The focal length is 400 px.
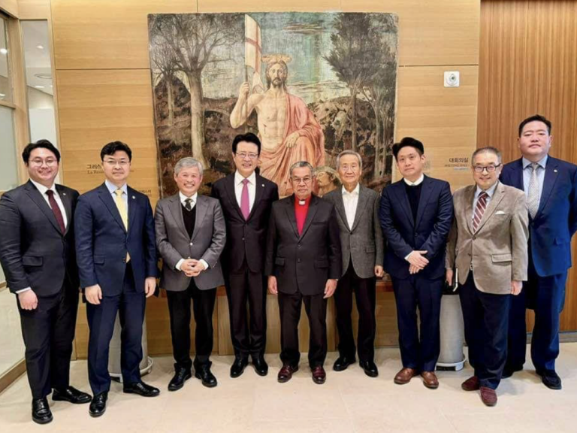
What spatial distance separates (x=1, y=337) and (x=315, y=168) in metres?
3.30

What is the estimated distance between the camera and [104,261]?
294cm

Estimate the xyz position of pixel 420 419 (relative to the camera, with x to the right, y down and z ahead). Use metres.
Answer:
(0.95, 1.45, 2.83)

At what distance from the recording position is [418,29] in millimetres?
3840

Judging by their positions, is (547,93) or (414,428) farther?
(547,93)

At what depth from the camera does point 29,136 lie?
387cm

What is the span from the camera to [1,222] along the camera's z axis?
274 cm

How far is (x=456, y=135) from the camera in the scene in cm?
394

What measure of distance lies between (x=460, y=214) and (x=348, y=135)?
1.36 meters

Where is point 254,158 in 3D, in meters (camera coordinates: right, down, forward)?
(-0.29, -0.49, 3.39)

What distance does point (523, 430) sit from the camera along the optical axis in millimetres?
2675

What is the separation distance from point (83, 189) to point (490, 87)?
4.28m

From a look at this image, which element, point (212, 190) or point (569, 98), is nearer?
point (212, 190)

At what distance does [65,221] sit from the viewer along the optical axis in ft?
9.79

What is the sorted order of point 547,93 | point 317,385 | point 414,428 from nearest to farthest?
point 414,428 → point 317,385 → point 547,93

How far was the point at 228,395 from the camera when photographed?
3187 mm

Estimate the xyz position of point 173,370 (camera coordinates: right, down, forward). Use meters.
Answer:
(-1.06, 1.43, 3.69)

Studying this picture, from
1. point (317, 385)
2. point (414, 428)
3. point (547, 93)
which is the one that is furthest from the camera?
point (547, 93)

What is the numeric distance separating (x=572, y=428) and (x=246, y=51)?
3978 mm

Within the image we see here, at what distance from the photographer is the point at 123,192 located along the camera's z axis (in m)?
3.06

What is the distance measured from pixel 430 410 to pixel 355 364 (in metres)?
0.86

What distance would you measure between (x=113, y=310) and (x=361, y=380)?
2.11 meters
